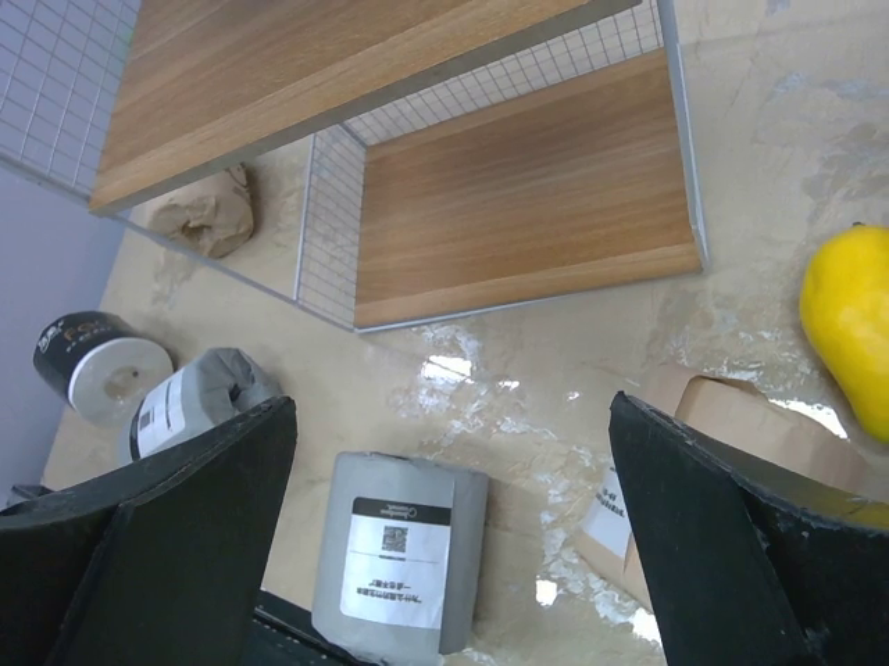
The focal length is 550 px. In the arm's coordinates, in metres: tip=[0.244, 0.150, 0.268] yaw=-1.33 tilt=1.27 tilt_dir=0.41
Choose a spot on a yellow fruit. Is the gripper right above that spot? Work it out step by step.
Yellow fruit: at (848, 326)
Spot straight below the gripper: (636, 485)
Gap right in the image ≈ 0.126 m
Gap up in the image ≈ 0.070 m
Image right, in the arm's axes = (cos(yaw), sin(yaw)) = (cos(-1.33), sin(-1.33)) = (0.238, -0.971)
Image up, in the arm's axes = (-sin(yaw), cos(yaw)) = (0.971, 0.238)
Move = gap right × image right + gap up × image up = 0.126 × (0.238, -0.971) + 0.070 × (0.971, 0.238) = (0.098, -0.106) m
New position = tip + move = (0.244, 0.150) + (0.098, -0.106) = (0.342, 0.044) m
Length of the move = √(0.098² + (-0.106)²) = 0.144 m
Lined up (within 0.02 m)? 0.144 ≥ 0.02, so no
